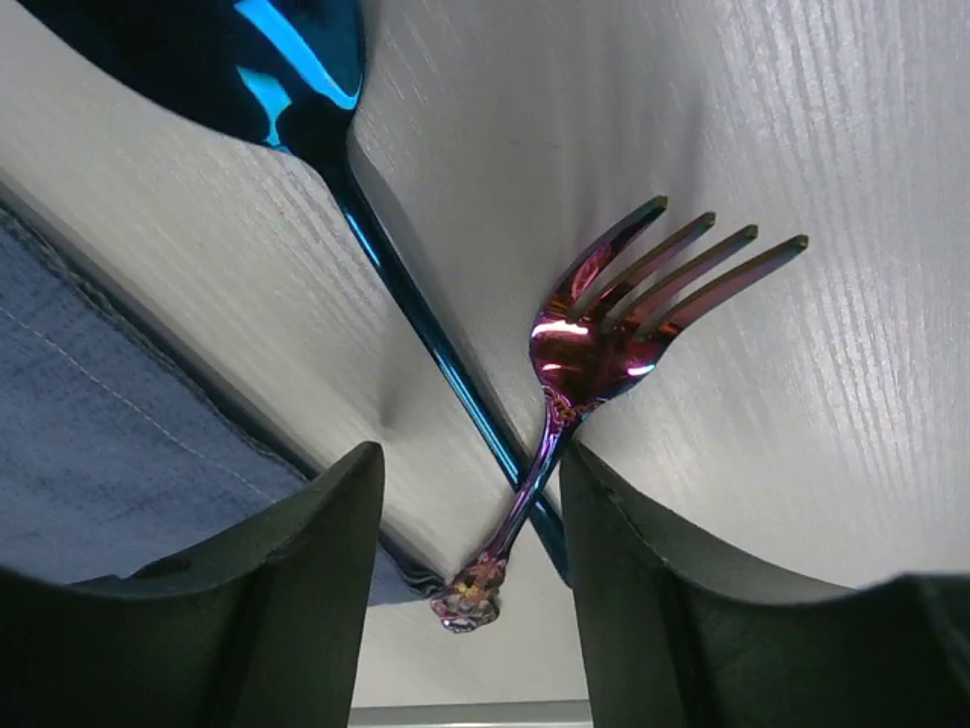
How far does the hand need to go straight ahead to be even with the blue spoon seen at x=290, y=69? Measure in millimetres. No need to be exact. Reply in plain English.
The axial distance from the jaws to the blue spoon seen at x=290, y=69 is 9 mm.
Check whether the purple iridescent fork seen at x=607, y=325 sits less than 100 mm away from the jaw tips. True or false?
true
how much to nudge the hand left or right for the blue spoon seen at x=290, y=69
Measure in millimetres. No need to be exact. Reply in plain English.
The TCP must translate sideways to align with the blue spoon seen at x=290, y=69, by 25 mm left.
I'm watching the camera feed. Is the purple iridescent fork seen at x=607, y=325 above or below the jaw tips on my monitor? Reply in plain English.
In the photo, the purple iridescent fork seen at x=607, y=325 is above the jaw tips.
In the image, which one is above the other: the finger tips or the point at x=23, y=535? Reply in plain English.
In the image, the finger tips are above the point at x=23, y=535.
